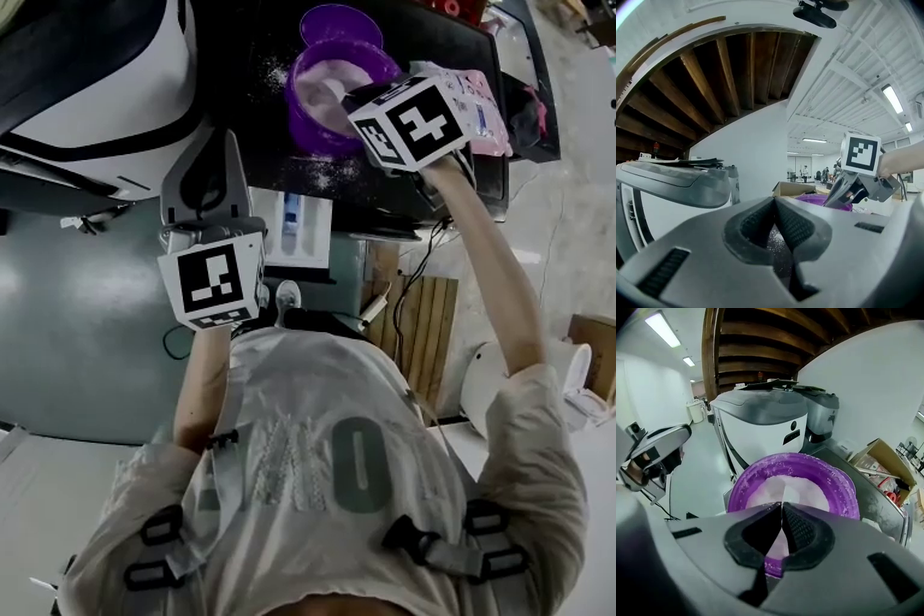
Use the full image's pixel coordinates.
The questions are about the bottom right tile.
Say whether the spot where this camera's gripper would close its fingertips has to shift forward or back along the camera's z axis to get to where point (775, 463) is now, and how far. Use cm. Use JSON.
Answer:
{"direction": "forward", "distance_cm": 4.3}

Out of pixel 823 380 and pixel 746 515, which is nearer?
pixel 746 515

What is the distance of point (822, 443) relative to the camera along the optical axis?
96.7cm

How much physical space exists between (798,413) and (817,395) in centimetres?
48.5

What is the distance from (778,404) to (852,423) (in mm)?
1155

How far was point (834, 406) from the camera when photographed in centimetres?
67.4

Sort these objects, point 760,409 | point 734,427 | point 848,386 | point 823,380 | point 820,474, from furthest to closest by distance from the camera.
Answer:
1. point 823,380
2. point 848,386
3. point 734,427
4. point 760,409
5. point 820,474

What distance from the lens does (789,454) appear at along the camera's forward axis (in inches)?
5.99

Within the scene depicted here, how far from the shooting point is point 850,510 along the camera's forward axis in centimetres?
8.7

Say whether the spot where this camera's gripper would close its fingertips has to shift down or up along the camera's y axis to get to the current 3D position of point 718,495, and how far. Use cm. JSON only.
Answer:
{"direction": "down", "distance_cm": 39.1}

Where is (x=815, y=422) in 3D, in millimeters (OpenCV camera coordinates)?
(433, -385, 762)

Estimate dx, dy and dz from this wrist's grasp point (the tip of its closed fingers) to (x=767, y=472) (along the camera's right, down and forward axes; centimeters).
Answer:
(-1.3, -3.1, 4.5)

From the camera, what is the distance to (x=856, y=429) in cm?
80.7

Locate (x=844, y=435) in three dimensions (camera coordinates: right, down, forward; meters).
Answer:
(1.031, -0.377, 0.985)

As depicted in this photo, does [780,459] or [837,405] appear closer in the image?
[780,459]

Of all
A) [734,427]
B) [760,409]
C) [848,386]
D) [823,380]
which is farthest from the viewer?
[823,380]

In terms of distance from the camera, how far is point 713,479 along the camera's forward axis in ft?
4.195

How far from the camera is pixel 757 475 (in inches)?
5.77

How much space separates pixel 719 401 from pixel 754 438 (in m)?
0.311

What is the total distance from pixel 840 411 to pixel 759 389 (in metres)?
1.145

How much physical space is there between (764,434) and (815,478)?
0.977ft

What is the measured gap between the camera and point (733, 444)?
1.627 ft

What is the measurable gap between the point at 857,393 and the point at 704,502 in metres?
2.353

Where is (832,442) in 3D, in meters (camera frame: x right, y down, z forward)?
(0.830, -0.260, 1.012)

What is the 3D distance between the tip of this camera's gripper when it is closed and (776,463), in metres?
0.065

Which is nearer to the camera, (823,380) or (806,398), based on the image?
(806,398)

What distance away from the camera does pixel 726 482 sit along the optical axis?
1.237 metres
